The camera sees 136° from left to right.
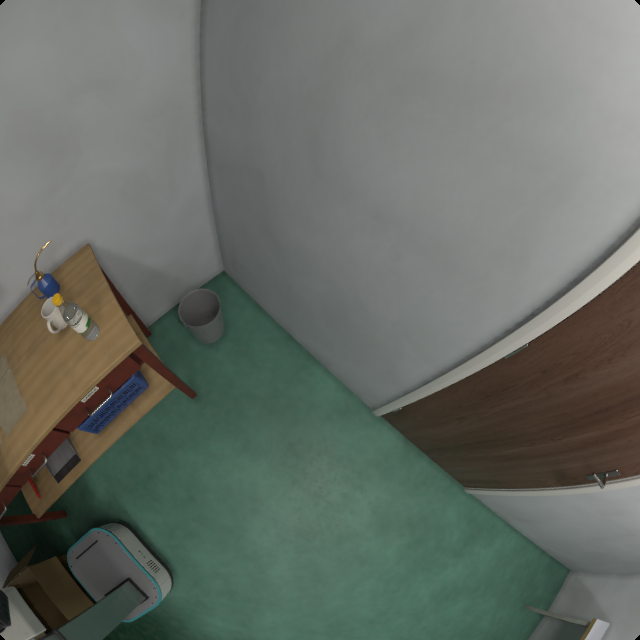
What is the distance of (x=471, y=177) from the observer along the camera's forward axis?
1.396ft

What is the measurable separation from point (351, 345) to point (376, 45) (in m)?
1.095

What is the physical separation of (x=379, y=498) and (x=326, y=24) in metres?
1.926

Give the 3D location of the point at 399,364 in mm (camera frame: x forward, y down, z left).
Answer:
(1026, 175, -313)

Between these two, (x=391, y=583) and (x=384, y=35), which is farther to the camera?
(x=391, y=583)

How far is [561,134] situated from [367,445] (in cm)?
155.4

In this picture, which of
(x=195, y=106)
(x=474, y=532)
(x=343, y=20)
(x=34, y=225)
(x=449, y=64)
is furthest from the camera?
(x=474, y=532)

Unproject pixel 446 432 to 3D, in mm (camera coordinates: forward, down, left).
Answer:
(1090, 523, -588)

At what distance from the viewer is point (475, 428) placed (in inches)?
35.94

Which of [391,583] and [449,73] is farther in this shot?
[391,583]

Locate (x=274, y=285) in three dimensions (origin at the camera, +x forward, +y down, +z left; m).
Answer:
(1.370, -0.177, 0.234)

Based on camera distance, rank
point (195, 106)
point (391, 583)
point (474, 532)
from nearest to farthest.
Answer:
1. point (195, 106)
2. point (391, 583)
3. point (474, 532)

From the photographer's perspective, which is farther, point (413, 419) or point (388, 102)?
point (413, 419)

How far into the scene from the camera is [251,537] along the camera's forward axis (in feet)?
3.491

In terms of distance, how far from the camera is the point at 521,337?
1.767 feet

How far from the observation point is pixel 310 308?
1253 mm

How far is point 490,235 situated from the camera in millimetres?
475

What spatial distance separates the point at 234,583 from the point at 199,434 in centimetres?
89.5

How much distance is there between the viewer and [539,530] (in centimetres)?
96.7

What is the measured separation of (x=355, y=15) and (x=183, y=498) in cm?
194.3

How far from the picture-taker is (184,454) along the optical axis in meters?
1.213

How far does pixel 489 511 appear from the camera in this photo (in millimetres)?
1256

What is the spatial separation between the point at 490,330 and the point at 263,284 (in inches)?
45.62
